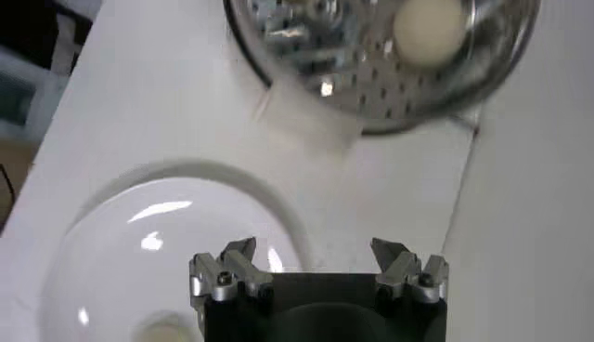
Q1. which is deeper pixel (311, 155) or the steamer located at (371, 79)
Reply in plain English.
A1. I'd go with pixel (311, 155).

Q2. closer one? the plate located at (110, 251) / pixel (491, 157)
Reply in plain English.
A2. The plate located at (110, 251) is nearer.

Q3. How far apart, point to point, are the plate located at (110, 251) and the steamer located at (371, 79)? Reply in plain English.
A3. It's about 38.0 cm.

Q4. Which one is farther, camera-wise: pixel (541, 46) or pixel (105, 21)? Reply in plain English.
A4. Pixel (541, 46), by depth.

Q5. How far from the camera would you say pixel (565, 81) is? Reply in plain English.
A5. Approximately 40.0 cm.

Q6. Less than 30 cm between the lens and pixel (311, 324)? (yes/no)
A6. yes

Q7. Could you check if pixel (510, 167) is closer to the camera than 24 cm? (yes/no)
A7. no

